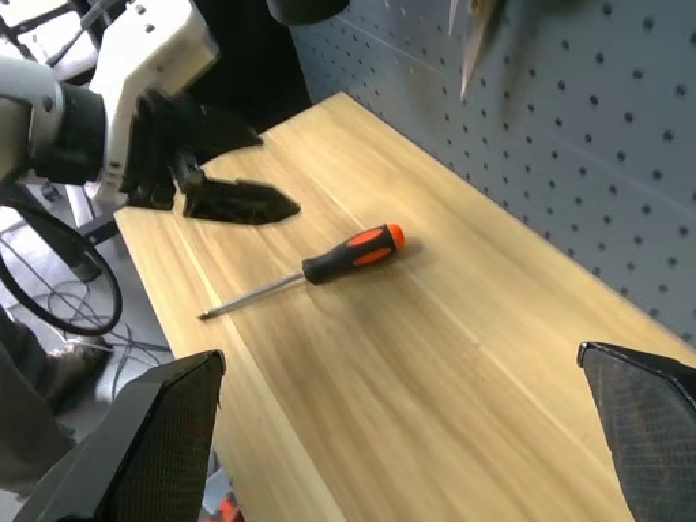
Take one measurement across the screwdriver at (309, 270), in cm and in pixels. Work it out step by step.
Physical size ≈ 17.3 cm
Opposite edges: (202, 313), (402, 234)
Apparent size = sqrt((402 - 202)^2 + (313 - 234)^2) = 215 px
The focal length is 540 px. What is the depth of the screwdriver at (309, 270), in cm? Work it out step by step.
Distance from the camera = focal length * physical size / apparent size = 540 * 17.3 / 215 = 43.5 cm
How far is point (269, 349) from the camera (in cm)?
40.3
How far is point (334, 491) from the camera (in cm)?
32.6
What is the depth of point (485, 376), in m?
0.347
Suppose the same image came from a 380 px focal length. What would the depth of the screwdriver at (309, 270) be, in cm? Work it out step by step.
Distance from the camera = focal length * physical size / apparent size = 380 * 17.3 / 215 = 30.6 cm
